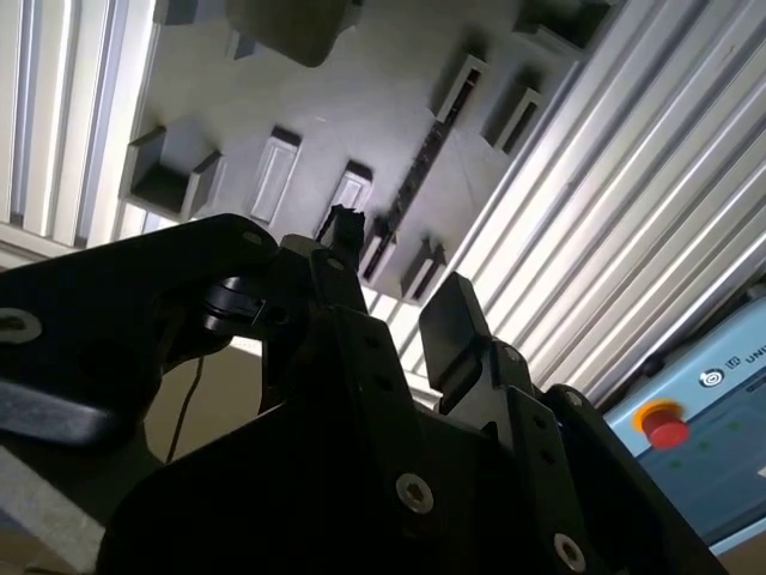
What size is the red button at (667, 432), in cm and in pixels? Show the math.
True span ~ 2.9 cm
Edges: (657, 411), (674, 446)
Span in the image = sqrt((674 - 657)**2 + (446 - 411)**2) = 39 px
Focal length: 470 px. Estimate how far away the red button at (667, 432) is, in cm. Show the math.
Distance = focal length * true span / span in the image = 470 * 2.9 / 39 = 34.9 cm
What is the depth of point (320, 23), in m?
0.126
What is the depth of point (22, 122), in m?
0.276
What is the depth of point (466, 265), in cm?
32.9
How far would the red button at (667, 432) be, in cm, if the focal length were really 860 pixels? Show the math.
Distance = focal length * true span / span in the image = 860 * 2.9 / 39 = 63.9 cm
